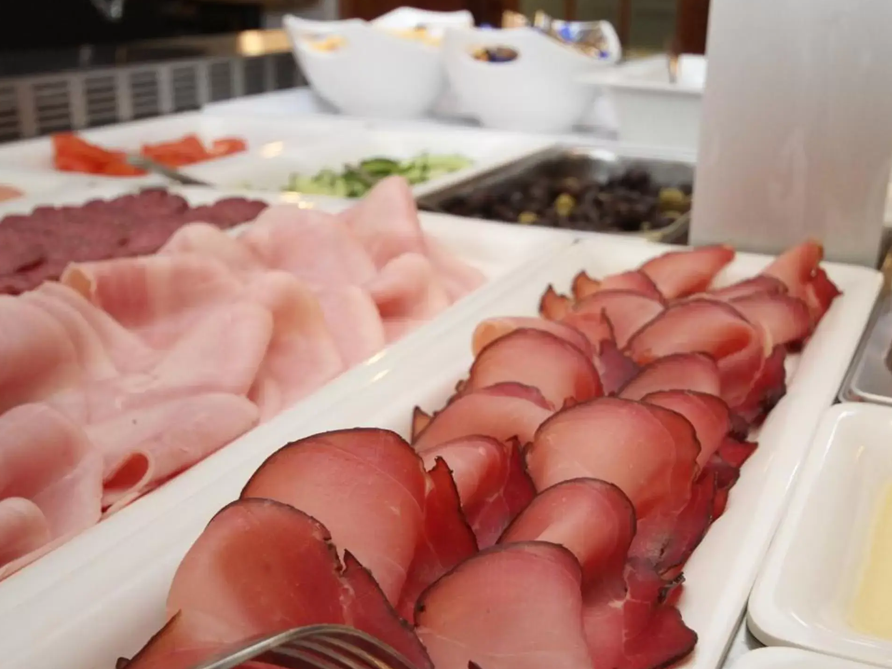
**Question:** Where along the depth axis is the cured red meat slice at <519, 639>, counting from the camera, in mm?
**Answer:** I'd estimate 390 mm.

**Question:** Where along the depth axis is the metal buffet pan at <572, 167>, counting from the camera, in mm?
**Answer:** I'd estimate 910 mm.

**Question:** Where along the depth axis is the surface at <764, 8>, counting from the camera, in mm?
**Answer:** I'd estimate 637 mm.

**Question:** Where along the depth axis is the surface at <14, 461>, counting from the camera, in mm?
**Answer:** I'd estimate 467 mm.

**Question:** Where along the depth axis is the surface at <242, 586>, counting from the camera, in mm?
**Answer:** I'd estimate 387 mm.

